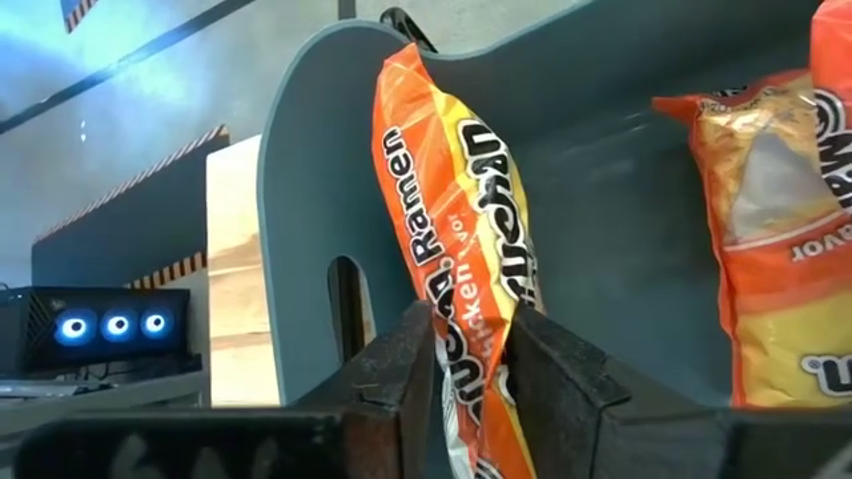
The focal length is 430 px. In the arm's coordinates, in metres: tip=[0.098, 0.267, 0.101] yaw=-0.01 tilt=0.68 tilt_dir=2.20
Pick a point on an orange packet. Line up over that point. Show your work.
Orange packet: at (458, 240)
Where the gripper would land: (469, 318)
Offset right in the image ≈ 0.001 m
Offset up in the image ≈ 0.018 m
Image right, in the arm's axes = (cos(yaw), sin(yaw)) = (cos(-0.01), sin(-0.01)) = (1.000, -0.010)
Image up, in the arm's axes = (-sin(yaw), cos(yaw)) = (0.010, 1.000)
Move = offset right × image right + offset up × image up = 0.001 × (1.000, -0.010) + 0.018 × (0.010, 1.000) = (0.001, 0.018) m
Target = tip + move = (0.098, 0.267) + (0.001, 0.018) = (0.099, 0.285) m
Length of the move = √(0.001² + 0.018²) = 0.018 m
Lined up already (within 0.02 m)? 0.018 < 0.02, so yes
